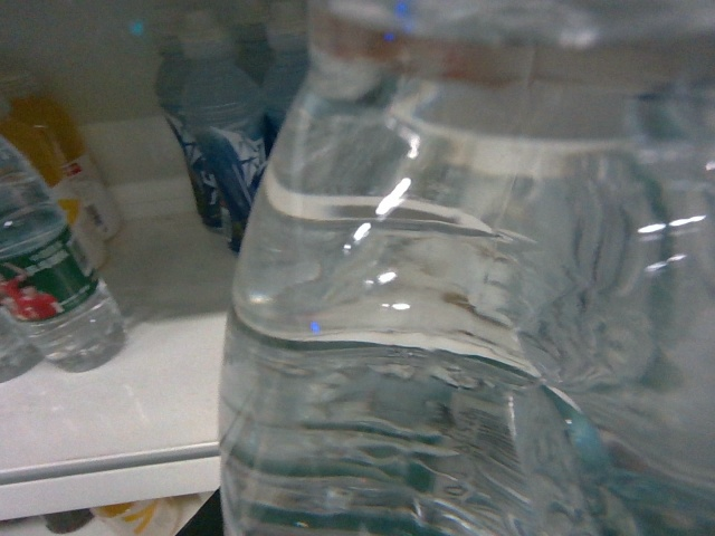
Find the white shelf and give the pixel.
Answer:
(102, 413)

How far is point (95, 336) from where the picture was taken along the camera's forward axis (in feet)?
1.186

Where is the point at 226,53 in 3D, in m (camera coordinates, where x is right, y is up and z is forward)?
(-0.119, 0.192, 0.375)

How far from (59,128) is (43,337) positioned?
0.251 meters

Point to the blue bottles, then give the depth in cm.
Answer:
[218,134], 39.3 cm

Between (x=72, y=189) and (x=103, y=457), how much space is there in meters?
0.274

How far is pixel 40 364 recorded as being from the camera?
0.387 metres

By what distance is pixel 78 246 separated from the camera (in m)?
0.345

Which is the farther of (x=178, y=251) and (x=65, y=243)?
(x=178, y=251)

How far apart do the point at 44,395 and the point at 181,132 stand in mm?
260

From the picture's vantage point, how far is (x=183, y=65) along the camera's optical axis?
379 mm

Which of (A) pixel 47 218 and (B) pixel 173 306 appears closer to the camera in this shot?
(A) pixel 47 218

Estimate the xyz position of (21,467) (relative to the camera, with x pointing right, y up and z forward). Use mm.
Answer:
(-241, -133, 310)

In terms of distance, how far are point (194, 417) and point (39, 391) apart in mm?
145

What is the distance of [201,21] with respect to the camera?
0.379m

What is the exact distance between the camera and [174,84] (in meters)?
0.398

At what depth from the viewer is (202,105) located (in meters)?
0.384

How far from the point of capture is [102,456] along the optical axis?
0.313m
